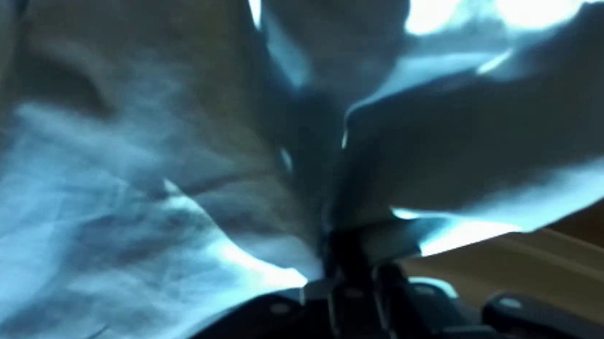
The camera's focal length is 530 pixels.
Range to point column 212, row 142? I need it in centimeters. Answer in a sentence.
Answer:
Its depth is about 15.7 cm.
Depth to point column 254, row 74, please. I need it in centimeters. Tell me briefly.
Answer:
Estimated at 15.3 cm.
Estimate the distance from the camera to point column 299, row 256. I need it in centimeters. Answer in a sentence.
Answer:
Point column 299, row 256 sits about 15.8 cm away.
